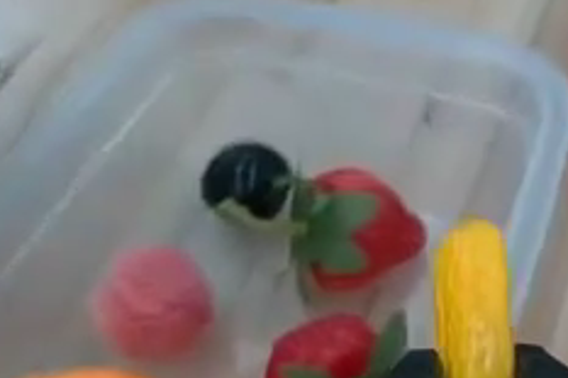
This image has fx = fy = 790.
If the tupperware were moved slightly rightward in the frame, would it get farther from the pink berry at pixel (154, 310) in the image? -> Yes.
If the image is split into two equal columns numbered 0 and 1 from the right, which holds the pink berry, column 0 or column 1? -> Column 1.
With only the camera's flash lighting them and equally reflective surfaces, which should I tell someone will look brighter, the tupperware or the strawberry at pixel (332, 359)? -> The strawberry.
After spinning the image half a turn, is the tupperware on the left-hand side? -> Yes.
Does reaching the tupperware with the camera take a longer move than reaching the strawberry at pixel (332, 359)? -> Yes.
